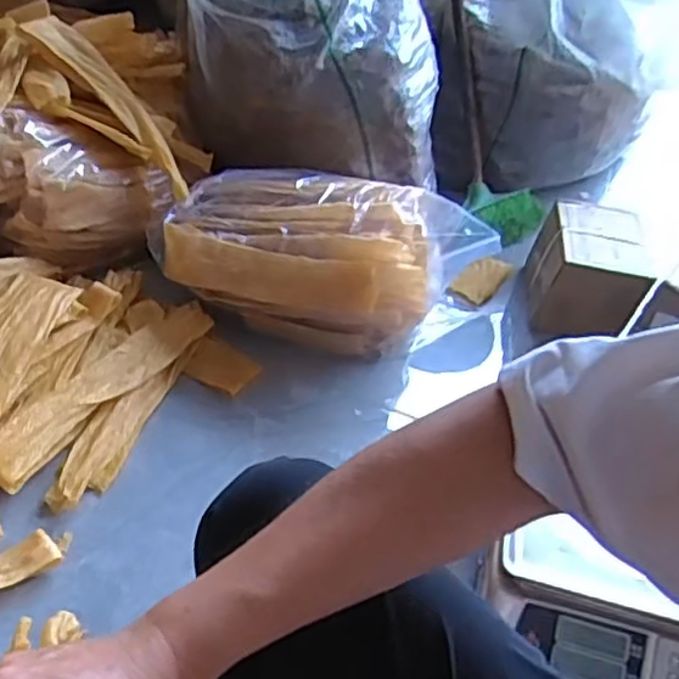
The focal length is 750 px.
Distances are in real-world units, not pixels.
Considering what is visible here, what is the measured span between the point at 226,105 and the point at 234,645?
0.958 metres

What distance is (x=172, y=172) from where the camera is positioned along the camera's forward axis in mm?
1119

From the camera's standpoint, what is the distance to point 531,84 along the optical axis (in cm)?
134.4

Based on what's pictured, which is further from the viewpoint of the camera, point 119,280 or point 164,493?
point 119,280

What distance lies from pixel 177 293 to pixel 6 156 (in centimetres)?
31.2

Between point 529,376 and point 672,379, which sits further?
point 529,376

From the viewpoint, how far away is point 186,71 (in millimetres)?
1158

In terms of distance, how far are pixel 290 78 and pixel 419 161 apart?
0.262m

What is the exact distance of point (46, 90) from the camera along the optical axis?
104.7 cm

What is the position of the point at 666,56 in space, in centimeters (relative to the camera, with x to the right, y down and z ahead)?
(53.2, -47.5, 140.5)

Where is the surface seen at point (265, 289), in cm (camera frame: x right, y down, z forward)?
(-10.7, -6.9, 103.0)

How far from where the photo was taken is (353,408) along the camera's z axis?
106.3 centimetres

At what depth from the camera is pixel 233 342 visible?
42.82 inches

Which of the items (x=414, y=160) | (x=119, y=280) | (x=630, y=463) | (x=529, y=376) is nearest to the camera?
(x=630, y=463)

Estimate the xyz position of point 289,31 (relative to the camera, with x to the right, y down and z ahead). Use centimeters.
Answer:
(-8.1, -44.7, 111.0)

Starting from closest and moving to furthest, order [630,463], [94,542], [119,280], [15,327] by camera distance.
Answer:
[630,463] → [94,542] → [15,327] → [119,280]

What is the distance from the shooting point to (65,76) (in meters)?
1.083

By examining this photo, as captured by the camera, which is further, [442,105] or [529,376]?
[442,105]

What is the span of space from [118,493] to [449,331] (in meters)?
0.564

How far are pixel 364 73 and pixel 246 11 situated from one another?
0.200 meters

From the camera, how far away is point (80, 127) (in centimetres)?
106.1

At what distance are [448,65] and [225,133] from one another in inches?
17.10

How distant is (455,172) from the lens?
1.584 metres
